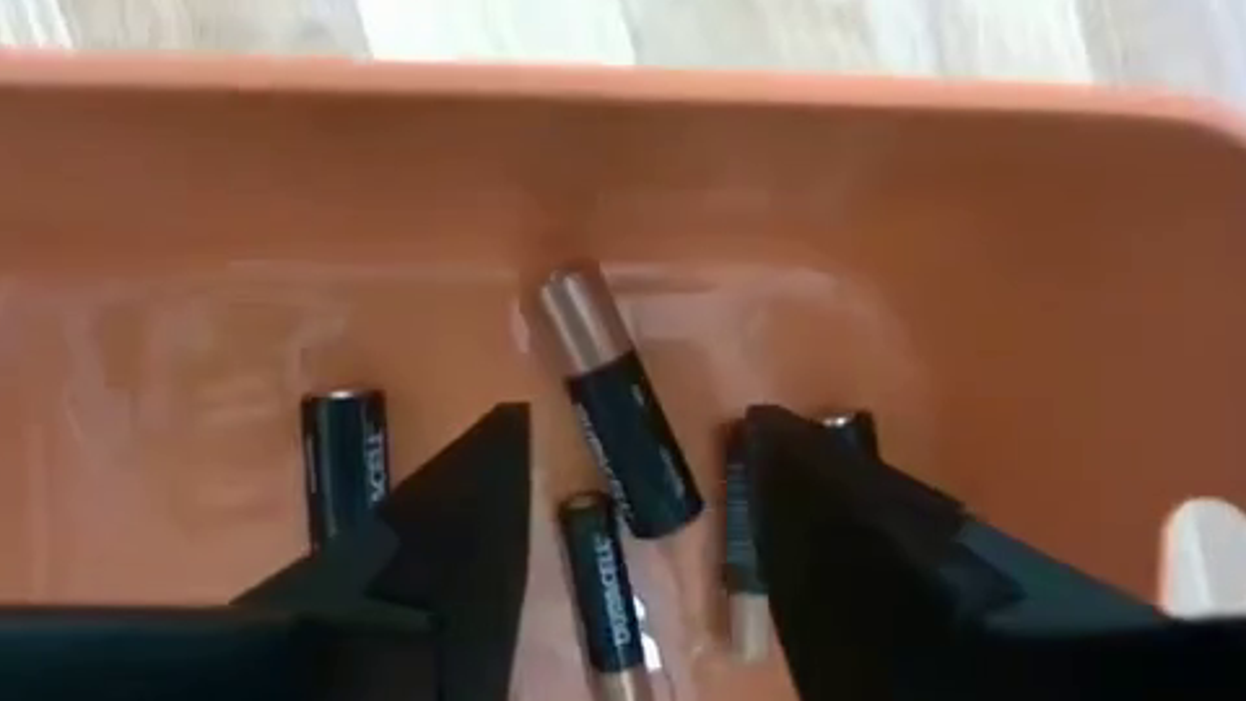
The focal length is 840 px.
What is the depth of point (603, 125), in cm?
8.7
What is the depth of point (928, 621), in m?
0.063
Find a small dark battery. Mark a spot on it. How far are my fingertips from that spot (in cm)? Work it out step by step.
Where the fingertips would meet: at (646, 427), depth ≈ 10.9 cm
Small dark battery: at (343, 414), depth ≈ 13.8 cm
Ahead = object depth - fingertip depth = 13.8 - 10.9 = 2.9 cm
Right of the fingertips ≈ -4.7 cm
Down from the fingertips ≈ 0.3 cm
Total distance = √(ahead² + right² + down²) = √(2.9² + (-4.7)² + 0.3²) = 5.5 cm
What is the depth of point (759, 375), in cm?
15.8
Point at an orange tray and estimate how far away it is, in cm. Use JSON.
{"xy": [79, 253], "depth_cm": 13.2}
